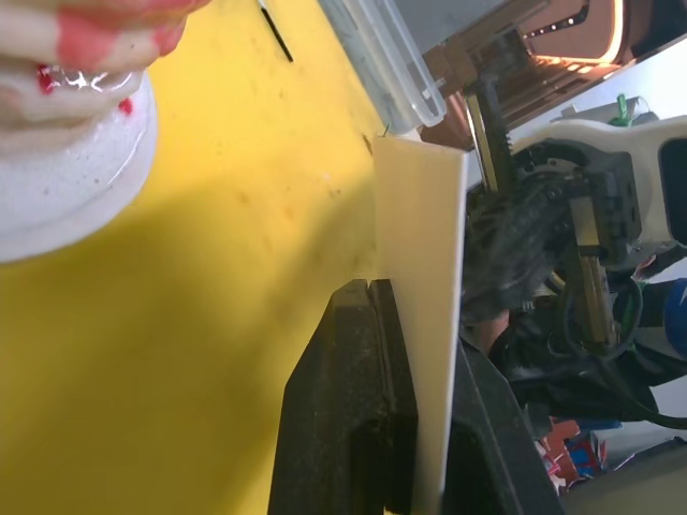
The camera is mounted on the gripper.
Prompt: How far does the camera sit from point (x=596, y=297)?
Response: roughly 0.156 m

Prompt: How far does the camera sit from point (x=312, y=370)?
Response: roughly 0.064 m

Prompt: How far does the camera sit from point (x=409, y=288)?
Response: roughly 0.065 m

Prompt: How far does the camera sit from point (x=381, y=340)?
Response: roughly 0.066 m

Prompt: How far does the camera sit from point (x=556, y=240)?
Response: roughly 0.146 m

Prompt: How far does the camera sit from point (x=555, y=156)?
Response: roughly 0.156 m

